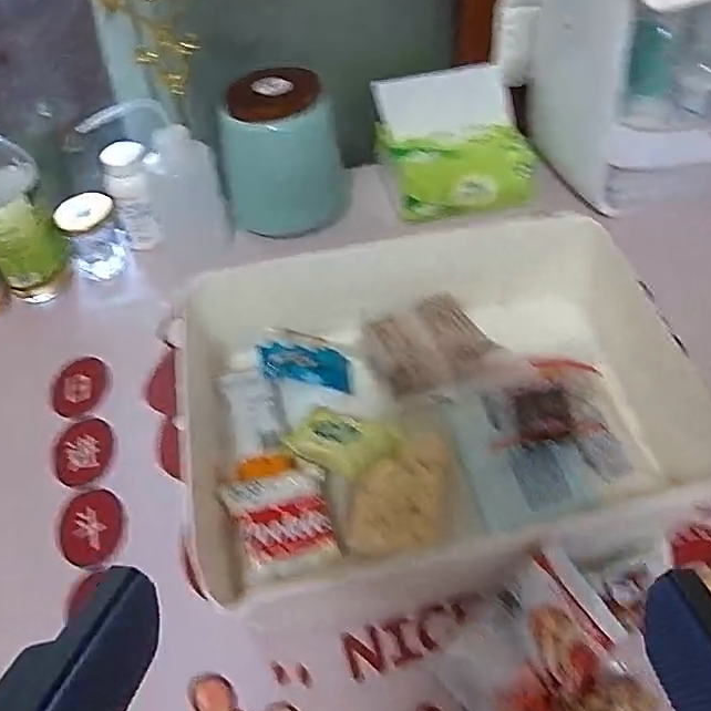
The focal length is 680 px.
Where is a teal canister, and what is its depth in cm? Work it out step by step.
Position in the image: (285, 154)
Edges: (223, 162), (338, 143)
Span in pixels = sqrt((338 - 223)**2 + (162 - 143)**2) = 117 px
Actual span ~ 10.2 cm
Distance = focal length * actual span / span in pixels = 680 * 10.2 / 117 = 59.3 cm
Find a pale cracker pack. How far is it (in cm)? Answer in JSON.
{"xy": [399, 494], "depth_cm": 41.7}
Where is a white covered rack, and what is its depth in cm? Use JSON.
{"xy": [665, 54], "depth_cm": 49.8}
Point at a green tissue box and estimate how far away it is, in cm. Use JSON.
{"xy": [454, 154], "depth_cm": 58.4}
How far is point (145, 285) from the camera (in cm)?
58.5
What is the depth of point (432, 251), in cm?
49.0
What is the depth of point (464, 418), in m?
0.449
